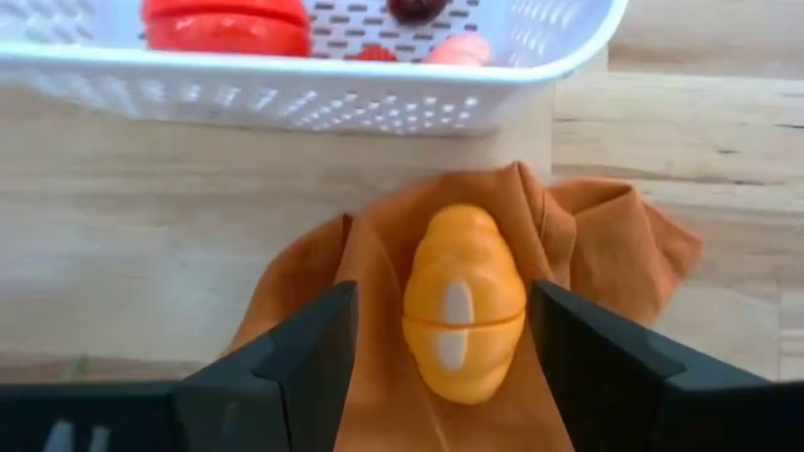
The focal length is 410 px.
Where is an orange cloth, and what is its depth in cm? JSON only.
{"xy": [593, 240], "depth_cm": 15.5}
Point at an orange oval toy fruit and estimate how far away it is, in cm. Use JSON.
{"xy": [465, 290], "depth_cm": 13.2}
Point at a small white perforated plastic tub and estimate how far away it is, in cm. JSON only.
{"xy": [73, 52], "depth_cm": 9.0}
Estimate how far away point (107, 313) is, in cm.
17.5
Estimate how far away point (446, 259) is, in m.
0.136
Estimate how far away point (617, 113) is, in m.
0.174
